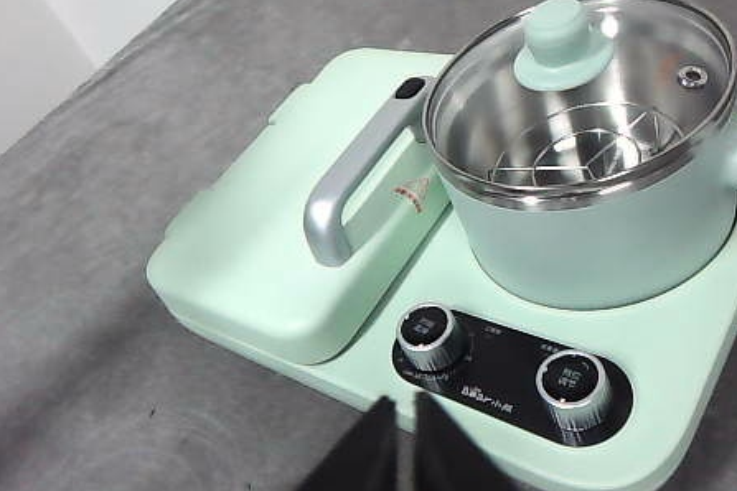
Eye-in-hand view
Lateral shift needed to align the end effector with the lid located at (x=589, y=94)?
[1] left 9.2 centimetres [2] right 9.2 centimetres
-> [2] right 9.2 centimetres
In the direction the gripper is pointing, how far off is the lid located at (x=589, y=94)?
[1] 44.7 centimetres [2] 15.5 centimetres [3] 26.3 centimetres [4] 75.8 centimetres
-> [3] 26.3 centimetres
